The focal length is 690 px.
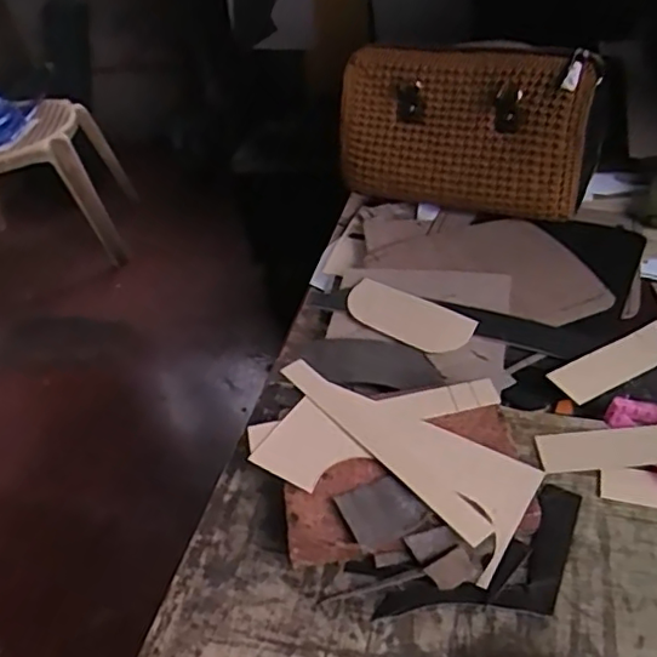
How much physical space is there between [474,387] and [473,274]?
0.584 ft

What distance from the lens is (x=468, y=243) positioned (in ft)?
2.571

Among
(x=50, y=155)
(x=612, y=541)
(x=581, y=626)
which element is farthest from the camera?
(x=50, y=155)

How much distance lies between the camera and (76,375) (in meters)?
2.005

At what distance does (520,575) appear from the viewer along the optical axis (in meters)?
0.480

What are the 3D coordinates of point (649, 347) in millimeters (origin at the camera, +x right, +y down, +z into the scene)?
(303, 18, 653)

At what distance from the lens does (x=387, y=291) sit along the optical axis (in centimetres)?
74.0

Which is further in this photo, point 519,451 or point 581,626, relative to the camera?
point 519,451

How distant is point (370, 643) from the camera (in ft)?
1.501

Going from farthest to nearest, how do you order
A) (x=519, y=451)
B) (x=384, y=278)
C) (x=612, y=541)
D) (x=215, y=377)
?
(x=215, y=377), (x=384, y=278), (x=519, y=451), (x=612, y=541)

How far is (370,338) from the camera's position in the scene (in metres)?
0.698

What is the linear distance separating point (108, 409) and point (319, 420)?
1.503 m

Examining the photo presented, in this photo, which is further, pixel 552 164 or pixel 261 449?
pixel 552 164

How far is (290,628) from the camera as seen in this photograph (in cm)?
47.0

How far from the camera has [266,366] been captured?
1963 millimetres

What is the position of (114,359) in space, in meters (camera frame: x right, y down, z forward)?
(-0.622, 0.090, 2.011)

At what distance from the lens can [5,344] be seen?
2.065m

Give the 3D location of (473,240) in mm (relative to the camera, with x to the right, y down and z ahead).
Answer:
(165, -100, 786)

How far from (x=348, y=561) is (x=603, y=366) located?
29.4 centimetres

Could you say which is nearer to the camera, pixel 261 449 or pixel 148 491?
pixel 261 449

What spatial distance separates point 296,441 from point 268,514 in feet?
0.199

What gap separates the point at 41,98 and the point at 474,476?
2352mm

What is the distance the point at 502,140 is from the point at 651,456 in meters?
0.410
